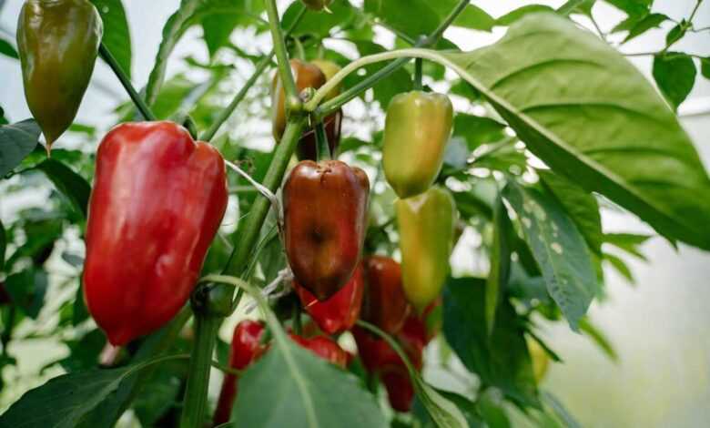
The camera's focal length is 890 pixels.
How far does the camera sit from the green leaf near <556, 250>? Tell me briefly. Measured from the camera, the green leaf near <556, 250> is 0.529 metres away.
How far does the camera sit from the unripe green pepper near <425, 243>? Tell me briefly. Measured from the camera, the unripe green pepper near <425, 243> is 0.586 metres away.
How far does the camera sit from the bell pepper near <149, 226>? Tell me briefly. Measured from the camera, the bell pepper near <149, 226> is 0.401 metres away.
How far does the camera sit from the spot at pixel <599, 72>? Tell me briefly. Measured from the camera, the spot at pixel <599, 72> is 0.372 metres away.
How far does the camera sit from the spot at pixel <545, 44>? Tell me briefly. Measured from the camera, the spot at pixel <545, 44> is 0.385 metres away.
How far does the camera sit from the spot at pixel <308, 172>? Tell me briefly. Measured from the camera, the spot at pixel <308, 172> is 0.440 metres away.
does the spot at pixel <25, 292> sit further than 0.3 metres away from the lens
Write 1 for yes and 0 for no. 1
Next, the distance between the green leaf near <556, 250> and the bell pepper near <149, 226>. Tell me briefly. From the green leaf near <556, 250> to the bell pepper near <149, 226> it is 0.248 metres.
